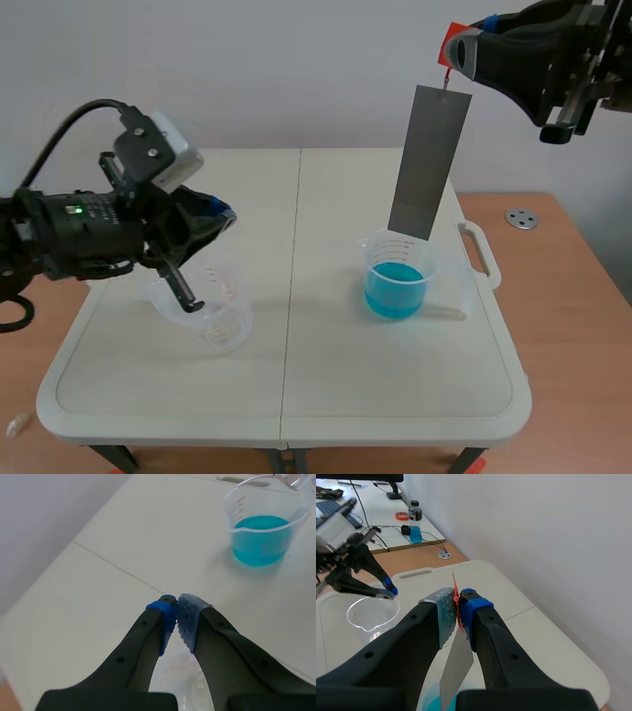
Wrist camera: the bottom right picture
So how far away from us is the handle @ <455, 598> in this picture? (Unit: m)
The handle @ <455, 598> sits about 0.126 metres away.
How far does the spot at pixel <560, 653> lie from the point of view of this shot? (Unit: m)
Somewhere near 0.479 metres.
what is distance of the bottle @ <415, 528> to the camera
(Unit: m)
1.066 metres or so.
